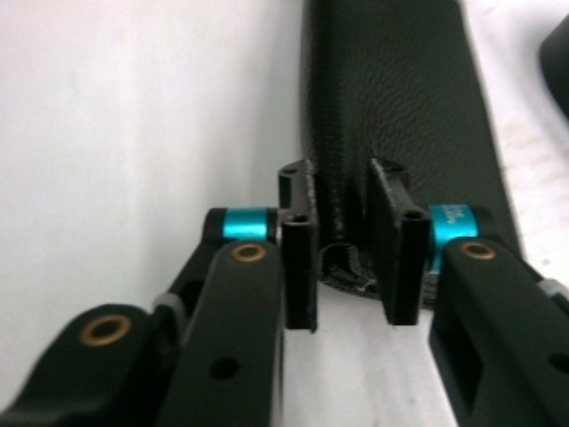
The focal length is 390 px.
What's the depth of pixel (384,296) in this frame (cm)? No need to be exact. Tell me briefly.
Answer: 9 cm from the camera.
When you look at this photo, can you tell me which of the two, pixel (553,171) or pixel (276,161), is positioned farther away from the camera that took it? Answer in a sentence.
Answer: Pixel (553,171) is the farther one.
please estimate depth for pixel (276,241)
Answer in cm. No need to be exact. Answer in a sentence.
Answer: I'd say 9 cm.
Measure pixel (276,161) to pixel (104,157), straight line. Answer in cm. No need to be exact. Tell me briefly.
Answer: approx 6 cm
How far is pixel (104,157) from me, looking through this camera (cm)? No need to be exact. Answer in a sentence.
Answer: I'd say 13 cm.
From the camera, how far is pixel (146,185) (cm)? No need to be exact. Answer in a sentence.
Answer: I'd say 13 cm.
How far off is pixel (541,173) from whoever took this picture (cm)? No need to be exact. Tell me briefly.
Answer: 19 cm or so.
